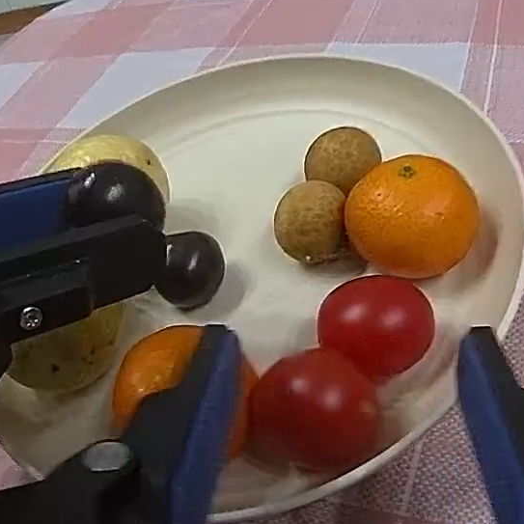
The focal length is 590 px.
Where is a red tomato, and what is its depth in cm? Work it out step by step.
Pixel: (376, 322)
Opposite edges: (332, 291), (424, 352)
Apparent size = √((424 − 332)² + (352 − 291)²) = 110 px
Actual size ≈ 2.9 cm
Depth = focal length × actual size ÷ apparent size = 590 × 2.9 ÷ 110 = 15.6 cm
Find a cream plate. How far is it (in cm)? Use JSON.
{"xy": [232, 135], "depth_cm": 25.2}
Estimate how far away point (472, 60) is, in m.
0.277
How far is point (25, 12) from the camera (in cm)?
158.4
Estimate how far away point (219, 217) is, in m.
0.221
